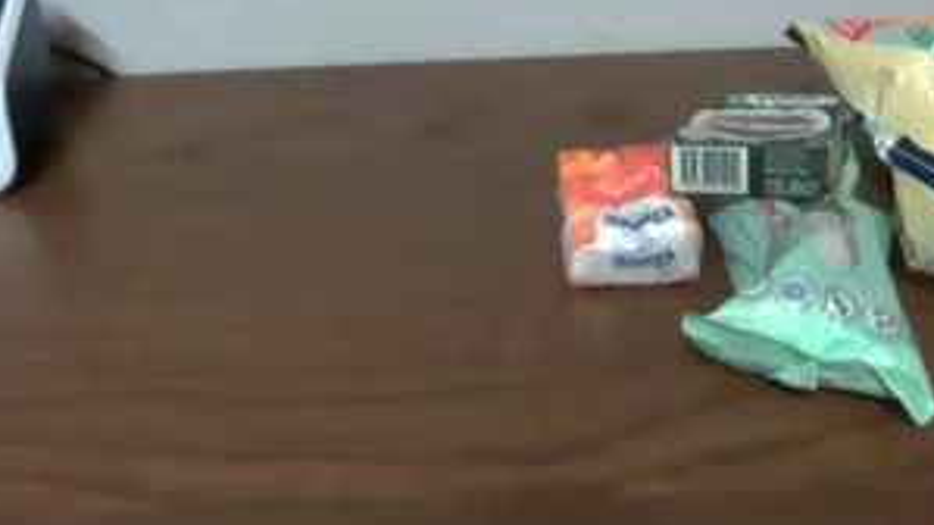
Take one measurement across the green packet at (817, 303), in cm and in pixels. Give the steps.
Real size ≈ 7.4 cm
Edge pixels: (688, 336), (894, 284)
Size in pixels = √((894 − 688)² + (336 − 284)²) = 212 px
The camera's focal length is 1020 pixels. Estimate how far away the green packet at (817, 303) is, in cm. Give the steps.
Depth = focal length × real size / size in pixels = 1020 × 7.4 / 212 = 35.6 cm
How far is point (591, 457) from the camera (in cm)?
33.4
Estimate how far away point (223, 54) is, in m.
0.607
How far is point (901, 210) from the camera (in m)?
0.387
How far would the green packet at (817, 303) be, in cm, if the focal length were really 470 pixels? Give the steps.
Depth = focal length × real size / size in pixels = 470 × 7.4 / 212 = 16.4 cm
